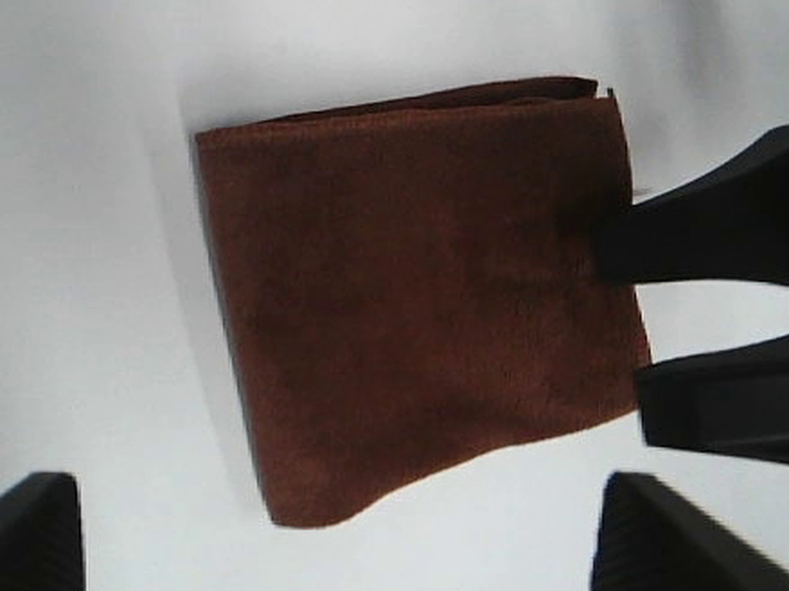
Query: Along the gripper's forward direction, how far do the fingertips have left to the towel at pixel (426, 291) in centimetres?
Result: 18.2 cm.
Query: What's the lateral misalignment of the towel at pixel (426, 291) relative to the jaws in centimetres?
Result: 3.2 cm right.
